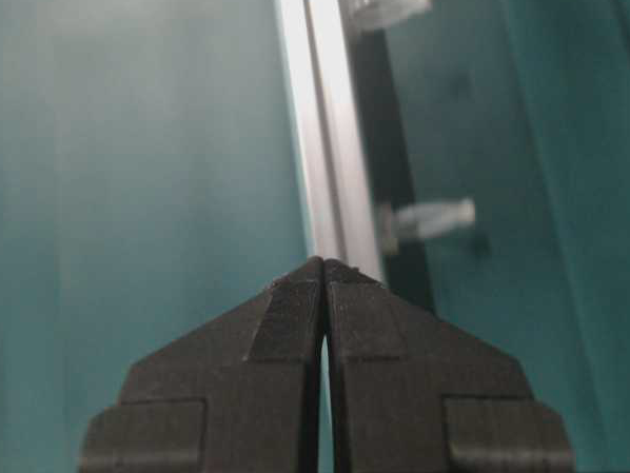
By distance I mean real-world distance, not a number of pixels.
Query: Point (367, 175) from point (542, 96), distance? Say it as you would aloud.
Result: One hundred seventeen millimetres
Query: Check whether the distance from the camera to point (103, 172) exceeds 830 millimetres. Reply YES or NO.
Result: NO
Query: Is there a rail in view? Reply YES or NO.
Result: YES
